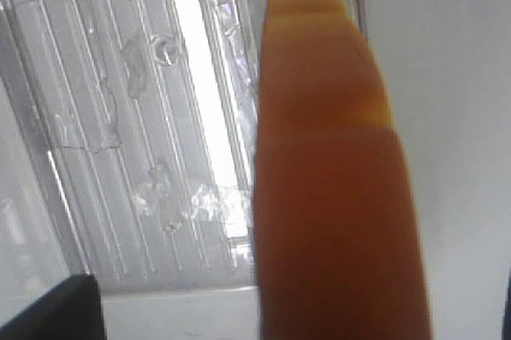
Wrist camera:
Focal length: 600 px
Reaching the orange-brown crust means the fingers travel 0.1 in to the right, 1.4 in up and 1.5 in back.
